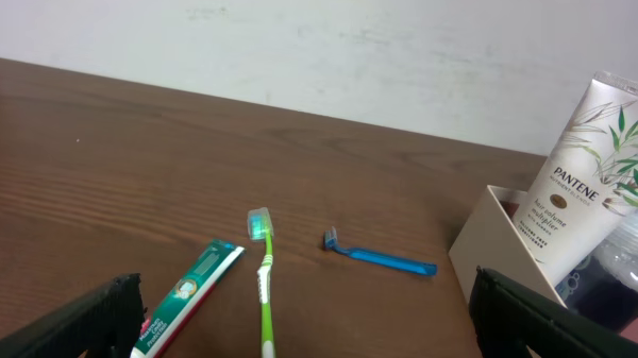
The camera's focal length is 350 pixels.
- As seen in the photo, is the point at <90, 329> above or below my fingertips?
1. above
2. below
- 2
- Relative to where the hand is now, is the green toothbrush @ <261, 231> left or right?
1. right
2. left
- 2
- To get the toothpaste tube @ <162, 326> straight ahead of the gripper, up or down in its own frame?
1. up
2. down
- 2
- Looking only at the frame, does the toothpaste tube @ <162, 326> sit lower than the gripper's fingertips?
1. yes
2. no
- 1
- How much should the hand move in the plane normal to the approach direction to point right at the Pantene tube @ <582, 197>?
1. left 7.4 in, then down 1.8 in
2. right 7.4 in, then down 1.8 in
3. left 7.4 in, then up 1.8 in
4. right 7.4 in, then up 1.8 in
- 2
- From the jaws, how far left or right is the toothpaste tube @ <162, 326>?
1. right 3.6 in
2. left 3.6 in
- 2
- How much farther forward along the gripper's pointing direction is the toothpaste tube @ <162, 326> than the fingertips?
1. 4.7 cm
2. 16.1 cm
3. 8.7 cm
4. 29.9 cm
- 3
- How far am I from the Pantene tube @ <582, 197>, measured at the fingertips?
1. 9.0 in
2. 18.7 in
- 1
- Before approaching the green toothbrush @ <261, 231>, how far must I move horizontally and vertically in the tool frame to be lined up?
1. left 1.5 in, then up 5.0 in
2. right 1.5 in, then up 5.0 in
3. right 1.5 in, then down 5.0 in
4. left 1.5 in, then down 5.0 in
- 4
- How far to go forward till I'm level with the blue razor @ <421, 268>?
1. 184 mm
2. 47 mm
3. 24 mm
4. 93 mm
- 1
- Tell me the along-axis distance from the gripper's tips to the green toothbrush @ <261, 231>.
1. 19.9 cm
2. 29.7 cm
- 1
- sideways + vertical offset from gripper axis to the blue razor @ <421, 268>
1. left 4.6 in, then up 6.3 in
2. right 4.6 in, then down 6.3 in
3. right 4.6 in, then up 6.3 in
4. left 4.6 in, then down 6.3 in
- 2
